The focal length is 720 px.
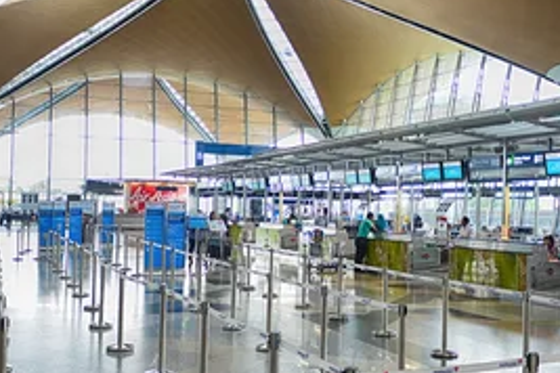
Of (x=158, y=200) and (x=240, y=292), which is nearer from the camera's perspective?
(x=240, y=292)

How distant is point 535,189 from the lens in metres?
31.2

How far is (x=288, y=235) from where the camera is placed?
2440 centimetres

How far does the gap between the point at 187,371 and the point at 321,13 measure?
1507 inches

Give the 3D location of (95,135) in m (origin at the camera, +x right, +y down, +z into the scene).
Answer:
(-12.96, -3.63, 51.06)

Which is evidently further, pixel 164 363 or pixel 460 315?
pixel 460 315

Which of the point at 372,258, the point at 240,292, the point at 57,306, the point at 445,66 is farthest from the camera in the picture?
the point at 445,66

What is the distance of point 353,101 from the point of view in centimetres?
5215

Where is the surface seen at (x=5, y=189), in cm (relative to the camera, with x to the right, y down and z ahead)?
(-1937, 21, 5148)

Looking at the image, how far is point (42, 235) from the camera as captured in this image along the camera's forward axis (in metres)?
24.6

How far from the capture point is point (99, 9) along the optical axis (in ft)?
131

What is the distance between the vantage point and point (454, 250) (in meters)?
17.0

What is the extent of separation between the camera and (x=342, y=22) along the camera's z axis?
142 ft

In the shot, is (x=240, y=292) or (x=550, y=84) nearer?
(x=240, y=292)

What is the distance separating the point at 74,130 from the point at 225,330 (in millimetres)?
43242

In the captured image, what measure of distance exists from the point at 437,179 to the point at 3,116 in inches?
1612

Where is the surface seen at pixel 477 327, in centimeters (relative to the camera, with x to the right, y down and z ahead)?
(299, 214, 1079)

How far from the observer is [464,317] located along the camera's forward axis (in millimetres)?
11835

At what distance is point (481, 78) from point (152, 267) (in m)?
26.2

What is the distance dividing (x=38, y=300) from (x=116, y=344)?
448cm

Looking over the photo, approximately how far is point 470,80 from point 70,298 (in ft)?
102

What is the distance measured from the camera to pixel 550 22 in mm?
30521

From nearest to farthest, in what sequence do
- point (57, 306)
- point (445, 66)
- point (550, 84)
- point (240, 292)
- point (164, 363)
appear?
point (164, 363) → point (57, 306) → point (240, 292) → point (550, 84) → point (445, 66)
